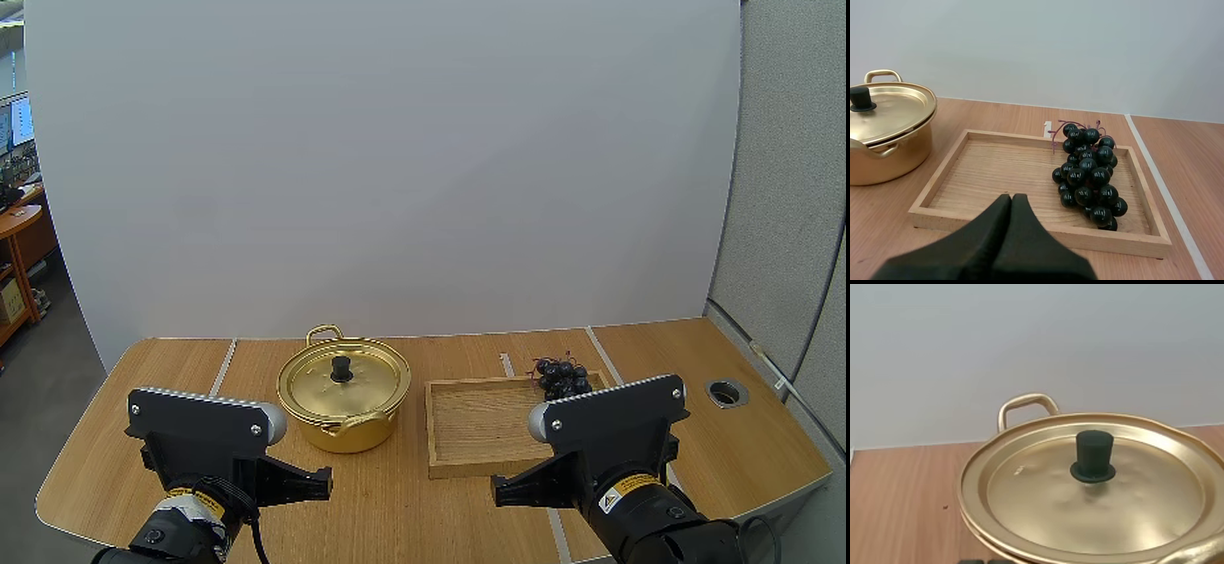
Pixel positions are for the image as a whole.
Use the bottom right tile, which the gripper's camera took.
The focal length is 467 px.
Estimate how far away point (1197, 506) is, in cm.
26.5
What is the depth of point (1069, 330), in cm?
44.3
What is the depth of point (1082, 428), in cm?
35.0
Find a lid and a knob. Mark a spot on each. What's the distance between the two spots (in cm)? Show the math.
Lid: pixel (1100, 498), depth ≈ 26.4 cm
Knob: pixel (1094, 456), depth ≈ 27.3 cm
Offset in the image plane ≈ 2.4 cm
Depth offset = 27.3 - 26.4 = 0.9 cm
Straight-line distance = √(offset in the image plane² + depth offset²) = √(2.4² + 0.9²) = 2.6 cm
